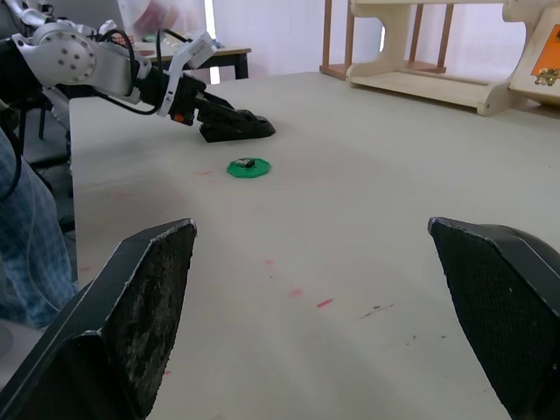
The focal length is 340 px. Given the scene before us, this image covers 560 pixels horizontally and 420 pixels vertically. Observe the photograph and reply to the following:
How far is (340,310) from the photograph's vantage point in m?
0.202

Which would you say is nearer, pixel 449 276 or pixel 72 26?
pixel 449 276

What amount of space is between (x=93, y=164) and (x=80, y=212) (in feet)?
0.372

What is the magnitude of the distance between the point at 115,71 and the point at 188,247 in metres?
0.393

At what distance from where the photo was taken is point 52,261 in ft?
3.349

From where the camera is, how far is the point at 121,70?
405 mm

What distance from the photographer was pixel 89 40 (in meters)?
0.375

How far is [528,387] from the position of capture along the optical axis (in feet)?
0.206

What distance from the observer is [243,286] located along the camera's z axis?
8.75 inches

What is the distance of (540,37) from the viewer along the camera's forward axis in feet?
1.723

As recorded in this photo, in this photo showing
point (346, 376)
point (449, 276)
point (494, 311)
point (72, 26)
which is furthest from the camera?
point (72, 26)

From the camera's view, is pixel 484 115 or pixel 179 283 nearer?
pixel 179 283

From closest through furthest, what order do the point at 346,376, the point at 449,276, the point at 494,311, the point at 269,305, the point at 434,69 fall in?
the point at 494,311 → the point at 449,276 → the point at 346,376 → the point at 269,305 → the point at 434,69

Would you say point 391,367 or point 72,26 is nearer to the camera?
point 391,367

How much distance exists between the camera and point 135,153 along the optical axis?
0.433 meters

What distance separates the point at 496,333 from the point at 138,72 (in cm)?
45.3

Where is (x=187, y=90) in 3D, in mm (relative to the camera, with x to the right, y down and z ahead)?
(-121, -150, 438)

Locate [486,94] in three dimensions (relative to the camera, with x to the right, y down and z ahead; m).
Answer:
(0.333, -0.184, 0.552)

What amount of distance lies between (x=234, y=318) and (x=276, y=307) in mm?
26

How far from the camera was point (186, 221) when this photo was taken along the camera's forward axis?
9.4 centimetres

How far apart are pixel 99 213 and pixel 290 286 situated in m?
0.195

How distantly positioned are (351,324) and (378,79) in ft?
2.237

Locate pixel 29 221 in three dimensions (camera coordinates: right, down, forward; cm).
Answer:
(-69.0, 4.0, 92.3)
